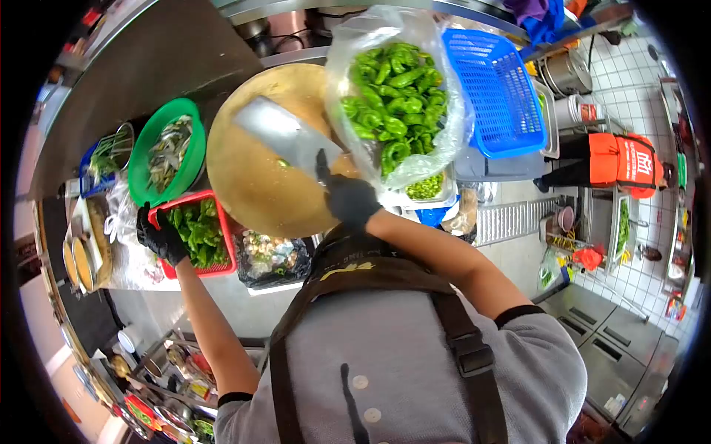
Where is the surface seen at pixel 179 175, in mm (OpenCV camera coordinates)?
(-449, -128, 417)

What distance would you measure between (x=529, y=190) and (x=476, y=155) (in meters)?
1.611

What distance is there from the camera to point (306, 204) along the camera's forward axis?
52.0 centimetres

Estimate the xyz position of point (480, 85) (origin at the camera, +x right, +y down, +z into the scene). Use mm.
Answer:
(387, -464, 562)

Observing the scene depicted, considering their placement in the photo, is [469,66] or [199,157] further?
[469,66]

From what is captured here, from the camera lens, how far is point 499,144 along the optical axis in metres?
0.582

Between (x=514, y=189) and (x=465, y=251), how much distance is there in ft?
5.861

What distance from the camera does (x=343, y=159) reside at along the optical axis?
502 mm

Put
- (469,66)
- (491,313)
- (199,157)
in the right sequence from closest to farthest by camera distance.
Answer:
(491,313), (199,157), (469,66)

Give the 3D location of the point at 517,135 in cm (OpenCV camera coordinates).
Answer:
(53.5, -31.5, 60.3)

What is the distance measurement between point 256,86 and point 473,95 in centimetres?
62.5

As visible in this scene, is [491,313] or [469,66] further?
[469,66]

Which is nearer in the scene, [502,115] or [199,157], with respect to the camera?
[199,157]

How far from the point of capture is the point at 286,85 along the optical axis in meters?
0.455

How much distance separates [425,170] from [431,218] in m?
0.727

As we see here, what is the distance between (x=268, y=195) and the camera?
49.6 cm

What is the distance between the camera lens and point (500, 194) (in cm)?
161.6

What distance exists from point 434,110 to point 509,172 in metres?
0.430

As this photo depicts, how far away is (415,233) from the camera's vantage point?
0.372m

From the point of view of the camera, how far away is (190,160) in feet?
1.437

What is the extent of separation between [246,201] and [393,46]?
570 mm

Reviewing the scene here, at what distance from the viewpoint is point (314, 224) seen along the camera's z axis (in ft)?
1.765

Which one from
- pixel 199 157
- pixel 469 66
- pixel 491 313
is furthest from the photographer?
pixel 469 66
